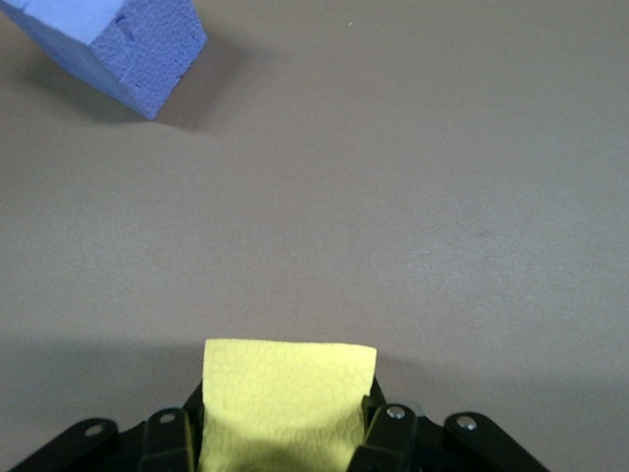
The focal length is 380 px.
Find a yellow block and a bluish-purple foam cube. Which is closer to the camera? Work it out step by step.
Yellow block: at (282, 400), depth: about 12.0 cm
Bluish-purple foam cube: at (132, 48), depth: about 17.2 cm
Depths: 12.0 < 17.2
Closer: yellow block
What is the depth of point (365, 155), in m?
0.207
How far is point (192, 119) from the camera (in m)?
0.211
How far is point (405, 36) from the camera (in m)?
0.221
